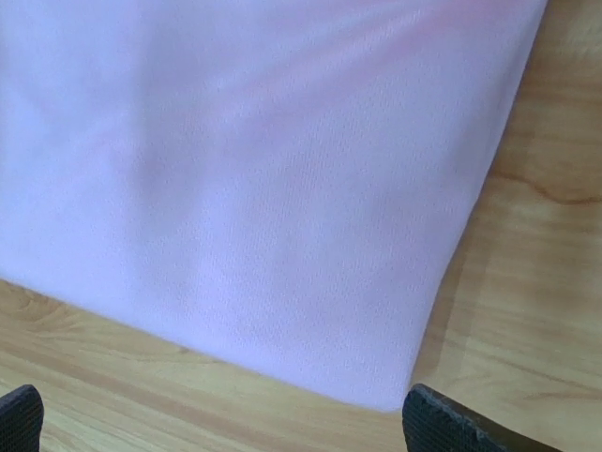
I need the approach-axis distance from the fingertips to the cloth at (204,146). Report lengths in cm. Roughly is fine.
10
